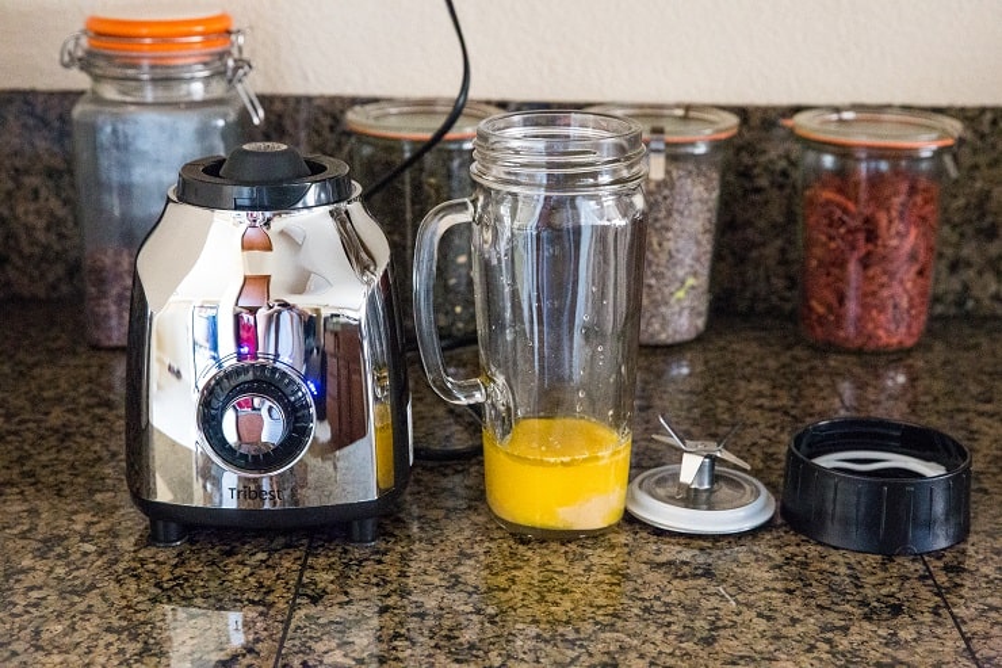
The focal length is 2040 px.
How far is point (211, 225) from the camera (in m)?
1.007
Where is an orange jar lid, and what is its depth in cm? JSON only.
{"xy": [159, 33], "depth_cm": 122.2}
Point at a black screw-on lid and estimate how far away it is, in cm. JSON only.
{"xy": [878, 487], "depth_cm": 102.2}
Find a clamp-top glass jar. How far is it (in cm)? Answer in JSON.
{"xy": [145, 136], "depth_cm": 124.9}
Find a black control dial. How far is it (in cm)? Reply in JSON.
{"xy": [256, 416], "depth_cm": 100.3}
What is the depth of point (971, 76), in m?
1.318
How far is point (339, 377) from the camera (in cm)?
101.1
